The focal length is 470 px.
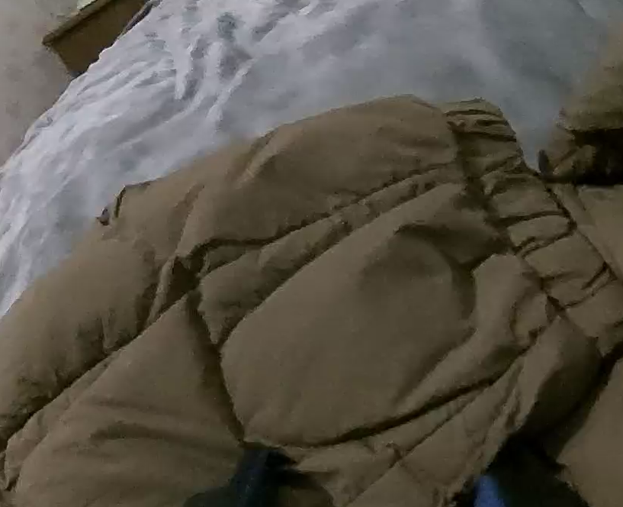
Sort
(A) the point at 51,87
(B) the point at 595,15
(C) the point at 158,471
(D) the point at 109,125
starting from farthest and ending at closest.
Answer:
1. (A) the point at 51,87
2. (D) the point at 109,125
3. (B) the point at 595,15
4. (C) the point at 158,471

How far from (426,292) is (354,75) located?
0.278 meters

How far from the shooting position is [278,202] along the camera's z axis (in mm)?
146

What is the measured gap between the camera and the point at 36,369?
0.489 ft

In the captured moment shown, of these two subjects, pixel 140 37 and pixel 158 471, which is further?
pixel 140 37

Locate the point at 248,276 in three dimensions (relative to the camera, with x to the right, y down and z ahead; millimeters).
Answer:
(-18, 6, 135)

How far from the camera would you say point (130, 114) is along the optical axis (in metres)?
0.478

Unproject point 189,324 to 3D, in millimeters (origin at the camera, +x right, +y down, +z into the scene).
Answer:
(-36, 20, 133)

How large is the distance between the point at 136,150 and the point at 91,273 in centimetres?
27.2

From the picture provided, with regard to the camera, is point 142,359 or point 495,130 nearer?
point 142,359

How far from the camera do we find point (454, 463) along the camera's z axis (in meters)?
0.093

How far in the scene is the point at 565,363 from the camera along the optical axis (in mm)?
100

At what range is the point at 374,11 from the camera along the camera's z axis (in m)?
0.447

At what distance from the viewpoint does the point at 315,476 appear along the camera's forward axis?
0.100m

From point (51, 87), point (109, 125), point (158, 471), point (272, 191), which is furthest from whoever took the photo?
point (51, 87)

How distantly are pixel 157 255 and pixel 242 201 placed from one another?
3.5 centimetres

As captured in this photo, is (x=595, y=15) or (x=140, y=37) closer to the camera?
(x=595, y=15)

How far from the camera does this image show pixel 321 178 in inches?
5.79

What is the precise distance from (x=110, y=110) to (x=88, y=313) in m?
0.455

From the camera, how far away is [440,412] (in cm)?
10.1

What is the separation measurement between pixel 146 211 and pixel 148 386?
0.076 metres

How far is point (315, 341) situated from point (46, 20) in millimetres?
2042

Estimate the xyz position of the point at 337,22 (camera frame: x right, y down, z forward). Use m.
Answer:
(0.021, -0.245, 0.456)
